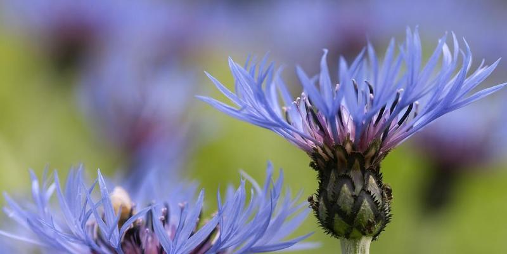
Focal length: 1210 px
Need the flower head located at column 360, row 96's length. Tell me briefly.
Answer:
I'd guess 5.2cm.
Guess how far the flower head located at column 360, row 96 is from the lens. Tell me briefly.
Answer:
Roughly 22.1cm.
